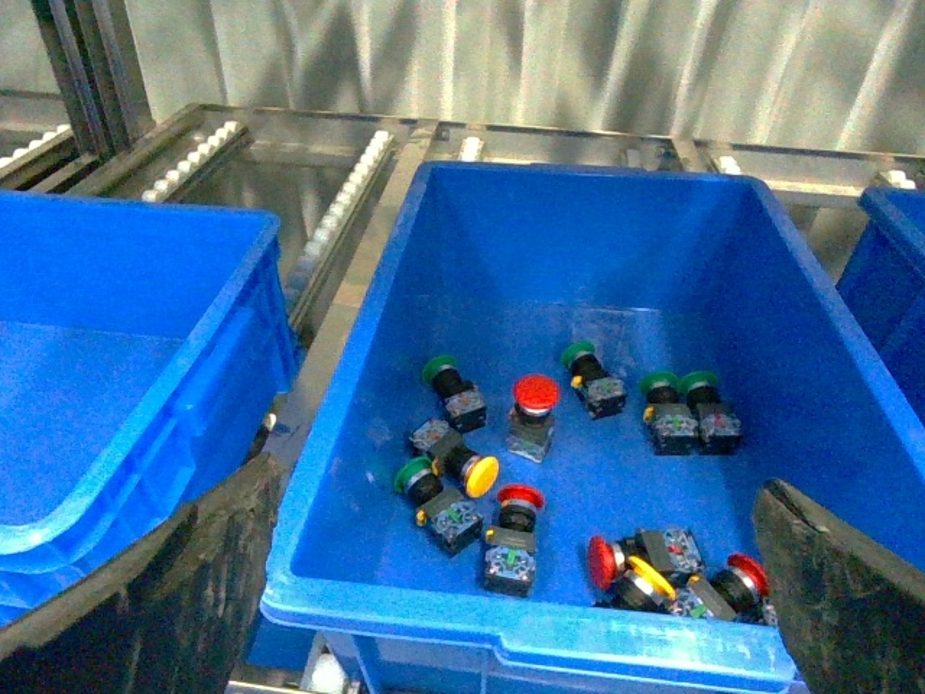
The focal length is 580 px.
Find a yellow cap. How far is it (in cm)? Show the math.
Position in the image: (482, 473)
Edges: (465, 493), (498, 460)
Size in pixels = sqrt((498 - 465)^2 + (493 - 460)^2) = 47 px
Actual size: about 3.8 cm
Depth = focal length * actual size / size in pixels = 580 * 3.8 / 47 = 46.9 cm
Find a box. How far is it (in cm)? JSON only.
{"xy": [88, 535], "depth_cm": 29.4}
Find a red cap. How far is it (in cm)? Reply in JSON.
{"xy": [535, 392], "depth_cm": 52.0}
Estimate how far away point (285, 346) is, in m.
0.545
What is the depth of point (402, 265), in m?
0.504
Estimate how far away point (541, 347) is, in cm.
65.1
